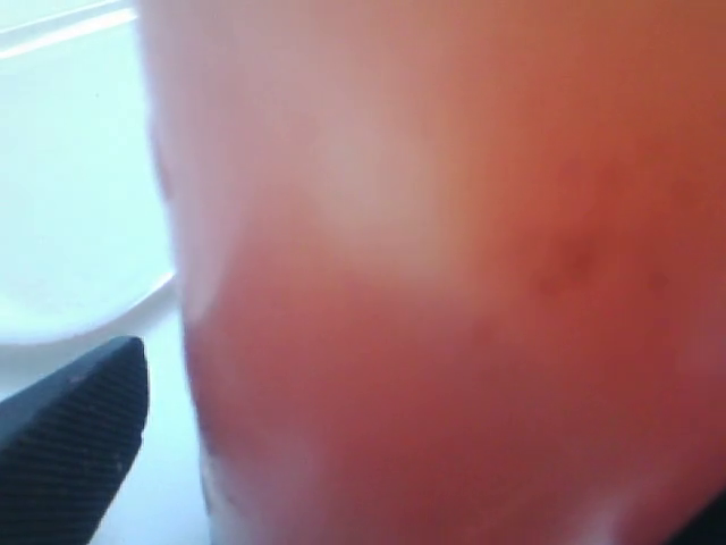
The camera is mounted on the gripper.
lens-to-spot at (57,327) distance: 17.6cm
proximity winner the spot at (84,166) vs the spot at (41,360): the spot at (41,360)
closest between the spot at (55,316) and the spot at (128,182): the spot at (55,316)
